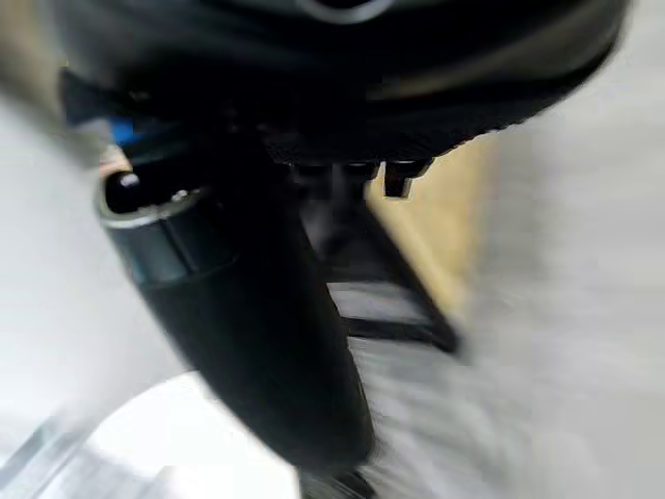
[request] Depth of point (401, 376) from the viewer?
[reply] Close to 32.6 inches.
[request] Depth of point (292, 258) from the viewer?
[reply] Close to 2.4 inches.
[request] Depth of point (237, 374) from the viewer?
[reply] Close to 2.6 inches.
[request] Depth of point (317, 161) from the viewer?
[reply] Close to 2.8 inches.
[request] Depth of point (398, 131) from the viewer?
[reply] Close to 2.5 inches.
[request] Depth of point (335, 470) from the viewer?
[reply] Close to 3.5 inches.
